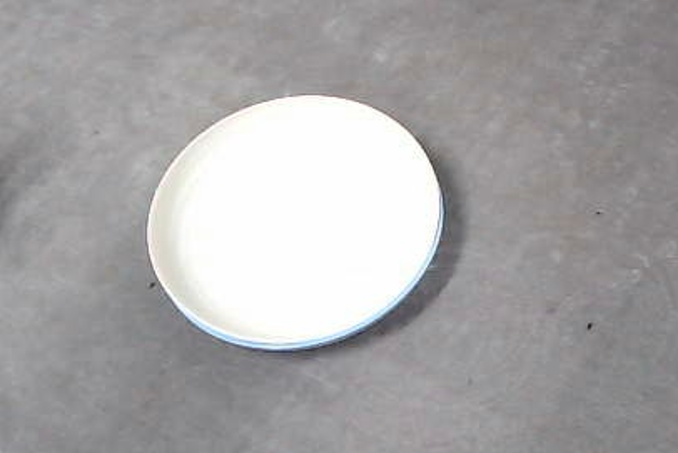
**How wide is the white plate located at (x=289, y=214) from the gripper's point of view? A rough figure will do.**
It's about 20 centimetres across.

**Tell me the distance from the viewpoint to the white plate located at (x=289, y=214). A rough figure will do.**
54 centimetres.

